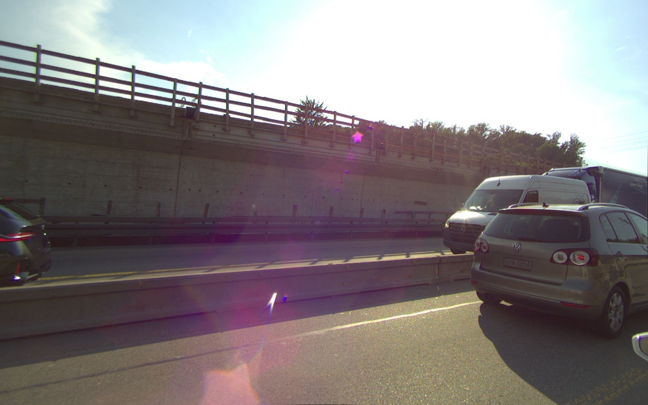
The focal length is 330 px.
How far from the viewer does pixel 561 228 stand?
144 inches

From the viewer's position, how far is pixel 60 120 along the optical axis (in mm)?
11441

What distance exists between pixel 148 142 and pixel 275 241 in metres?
6.50

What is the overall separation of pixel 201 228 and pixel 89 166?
5464 millimetres

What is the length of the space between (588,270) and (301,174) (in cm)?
1463

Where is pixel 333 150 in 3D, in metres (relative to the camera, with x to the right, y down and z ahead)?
(0.38, -2.75, 17.26)

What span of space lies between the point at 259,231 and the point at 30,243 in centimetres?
945

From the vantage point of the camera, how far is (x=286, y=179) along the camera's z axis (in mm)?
17077

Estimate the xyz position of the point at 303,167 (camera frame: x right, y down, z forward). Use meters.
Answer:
(-1.19, -1.92, 17.56)

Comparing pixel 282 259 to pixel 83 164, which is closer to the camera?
pixel 282 259

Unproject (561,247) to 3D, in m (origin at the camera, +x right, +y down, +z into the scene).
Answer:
(2.50, 0.44, 3.54)

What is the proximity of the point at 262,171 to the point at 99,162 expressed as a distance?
6.66 m

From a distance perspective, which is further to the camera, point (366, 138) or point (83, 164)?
point (366, 138)

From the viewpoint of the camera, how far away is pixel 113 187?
43.4ft

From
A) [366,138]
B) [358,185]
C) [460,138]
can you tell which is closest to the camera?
[366,138]

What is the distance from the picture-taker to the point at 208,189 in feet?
49.4

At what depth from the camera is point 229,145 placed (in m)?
14.6

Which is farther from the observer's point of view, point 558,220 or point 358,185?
point 358,185

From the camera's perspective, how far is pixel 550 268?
11.6 feet

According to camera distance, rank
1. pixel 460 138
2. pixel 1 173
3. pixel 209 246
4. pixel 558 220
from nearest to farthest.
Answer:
pixel 558 220, pixel 209 246, pixel 1 173, pixel 460 138

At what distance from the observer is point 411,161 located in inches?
799

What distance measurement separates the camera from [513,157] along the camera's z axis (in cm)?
2603

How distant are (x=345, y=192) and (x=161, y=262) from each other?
1262 cm
